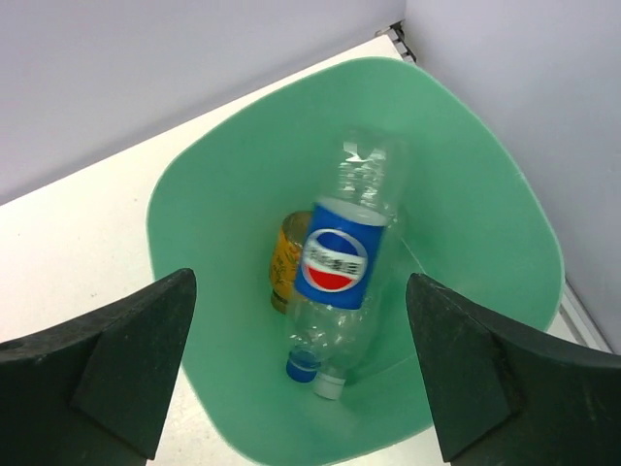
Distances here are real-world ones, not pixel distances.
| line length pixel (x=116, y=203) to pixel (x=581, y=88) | 57.5 cm |
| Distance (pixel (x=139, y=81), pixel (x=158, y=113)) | 6.5 cm |
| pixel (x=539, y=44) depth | 35.8 cm |
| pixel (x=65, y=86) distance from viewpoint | 47.5 cm |
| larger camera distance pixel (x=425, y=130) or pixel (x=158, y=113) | pixel (x=158, y=113) |
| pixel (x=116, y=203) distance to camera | 55.7 cm |
